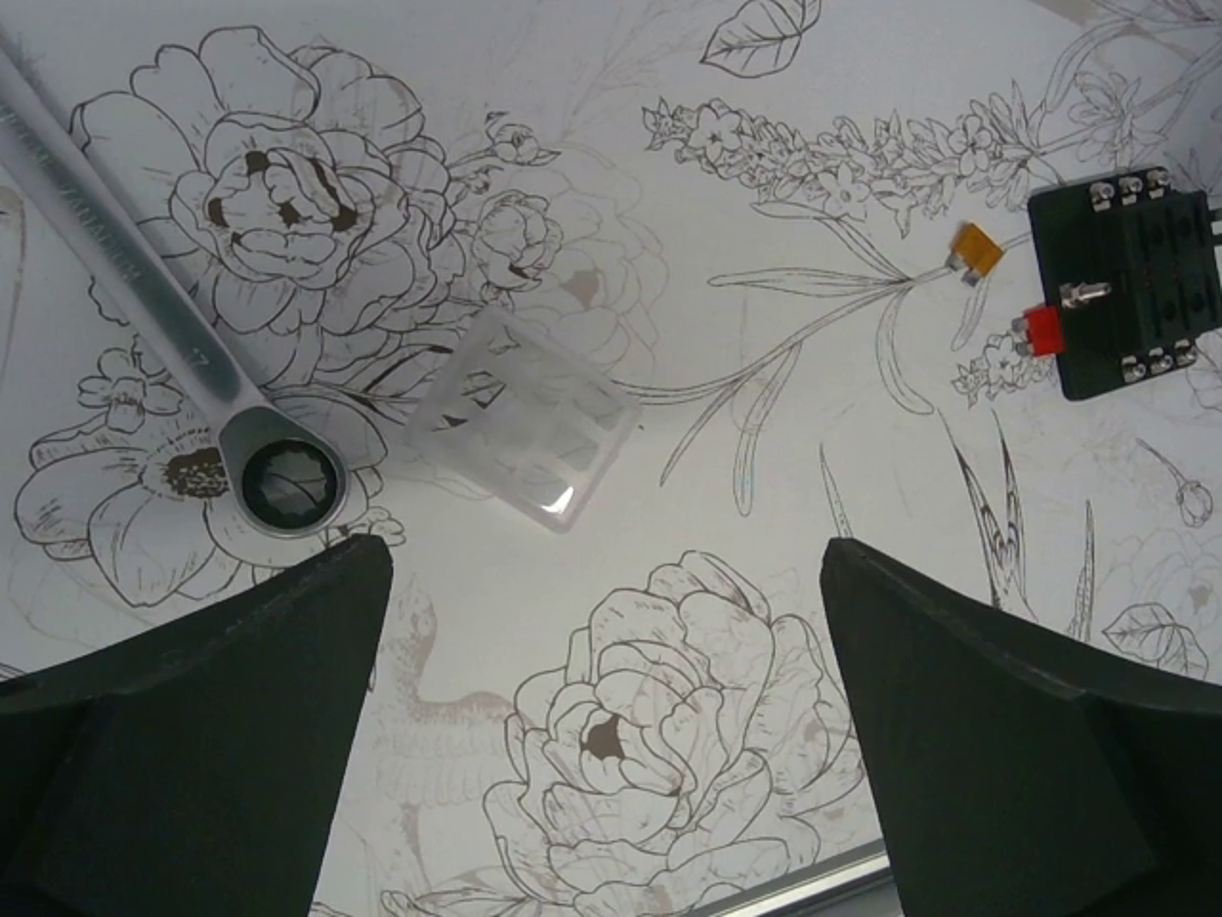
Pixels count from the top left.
Hey, how wide's the red fuse at (1041, 339)? Measure in cm. A rough figure will do. Best guess: 2 cm.
